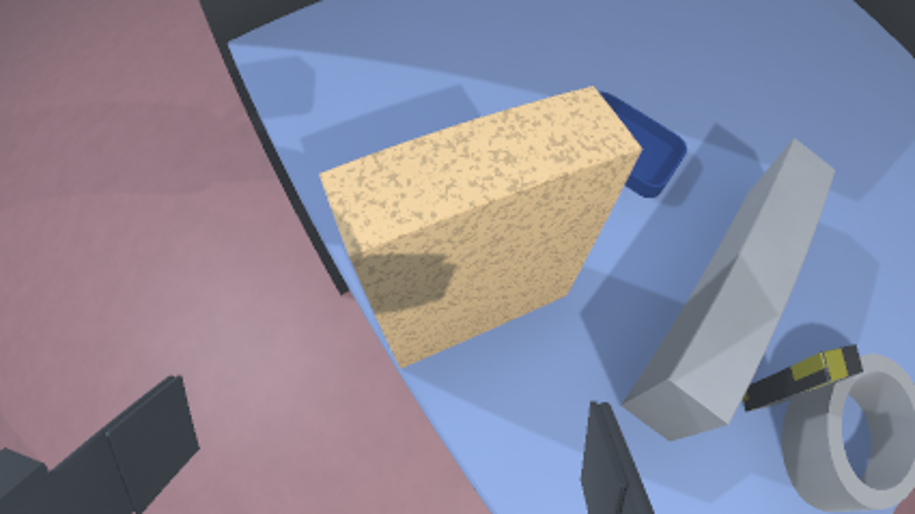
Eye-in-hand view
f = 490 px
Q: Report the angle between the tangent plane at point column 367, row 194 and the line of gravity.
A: 90 degrees
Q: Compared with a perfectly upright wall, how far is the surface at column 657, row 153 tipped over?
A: 89 degrees
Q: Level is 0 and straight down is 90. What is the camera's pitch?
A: 63 degrees
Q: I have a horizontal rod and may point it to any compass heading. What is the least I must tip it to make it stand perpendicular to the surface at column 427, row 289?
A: 0 degrees
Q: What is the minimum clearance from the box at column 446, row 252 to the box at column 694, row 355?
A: 65mm
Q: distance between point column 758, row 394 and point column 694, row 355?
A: 88mm
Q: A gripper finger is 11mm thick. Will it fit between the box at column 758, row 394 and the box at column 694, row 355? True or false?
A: true
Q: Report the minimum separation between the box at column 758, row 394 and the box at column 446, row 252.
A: 128mm
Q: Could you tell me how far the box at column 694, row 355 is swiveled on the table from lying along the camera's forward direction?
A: 40 degrees
